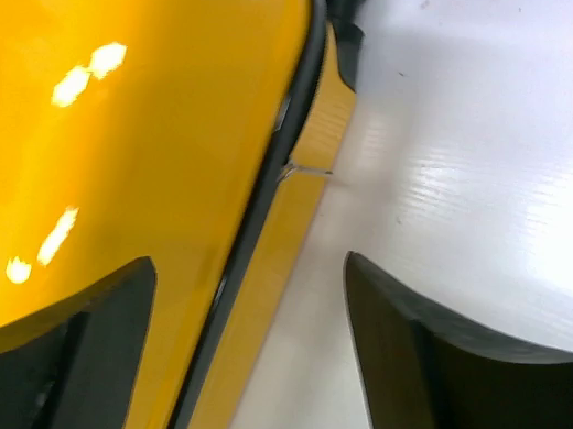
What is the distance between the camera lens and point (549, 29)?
27.1cm

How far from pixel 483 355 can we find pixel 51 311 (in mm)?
84

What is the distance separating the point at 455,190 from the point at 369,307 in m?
0.203

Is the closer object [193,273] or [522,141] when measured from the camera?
[193,273]

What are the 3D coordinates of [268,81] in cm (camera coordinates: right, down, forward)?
(-0.8, -5.7, 18.4)

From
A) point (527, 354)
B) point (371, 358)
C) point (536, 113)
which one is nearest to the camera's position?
point (527, 354)

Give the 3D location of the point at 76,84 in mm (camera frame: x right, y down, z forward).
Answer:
(-69, -43, 138)

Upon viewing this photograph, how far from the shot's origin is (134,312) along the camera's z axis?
12.0 centimetres

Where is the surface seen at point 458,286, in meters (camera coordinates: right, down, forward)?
(0.112, 0.047, 0.288)

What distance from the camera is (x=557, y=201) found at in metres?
0.266

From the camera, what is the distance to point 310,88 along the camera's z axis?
199 millimetres

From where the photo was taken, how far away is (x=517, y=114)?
0.905ft

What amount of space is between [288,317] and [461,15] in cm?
25.0

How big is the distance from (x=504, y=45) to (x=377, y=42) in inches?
3.32

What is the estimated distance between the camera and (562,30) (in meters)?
0.268

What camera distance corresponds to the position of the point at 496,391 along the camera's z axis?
0.171ft

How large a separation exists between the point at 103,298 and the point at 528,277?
0.257 metres

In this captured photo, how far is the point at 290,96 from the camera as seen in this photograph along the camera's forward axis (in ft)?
0.643

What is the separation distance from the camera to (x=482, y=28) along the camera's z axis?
288mm

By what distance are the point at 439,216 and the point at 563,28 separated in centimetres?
13.6

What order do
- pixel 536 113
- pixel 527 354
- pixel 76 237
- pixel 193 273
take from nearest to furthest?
1. pixel 527 354
2. pixel 76 237
3. pixel 193 273
4. pixel 536 113

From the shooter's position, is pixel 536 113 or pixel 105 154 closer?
pixel 105 154

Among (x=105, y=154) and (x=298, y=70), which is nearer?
(x=105, y=154)
